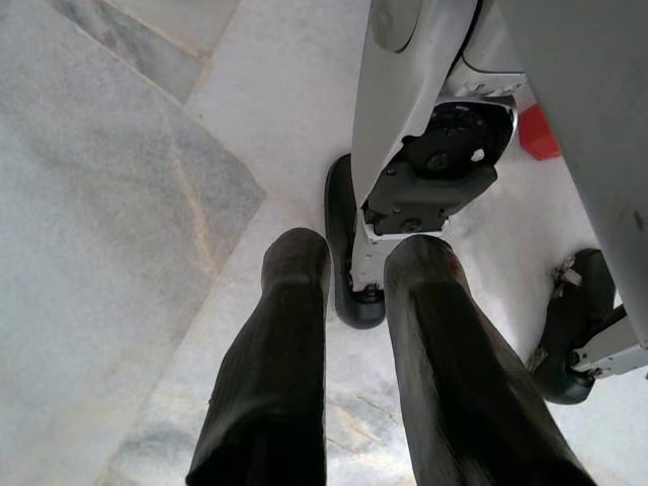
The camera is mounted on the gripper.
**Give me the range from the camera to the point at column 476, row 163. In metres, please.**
0.214 metres.

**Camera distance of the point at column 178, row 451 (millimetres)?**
487 millimetres.

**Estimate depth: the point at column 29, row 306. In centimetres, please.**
46.4 centimetres.

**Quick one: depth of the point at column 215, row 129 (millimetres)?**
481 millimetres.

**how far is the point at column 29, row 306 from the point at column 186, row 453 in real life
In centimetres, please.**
24.9 centimetres.

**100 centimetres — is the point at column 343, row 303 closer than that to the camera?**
Yes.

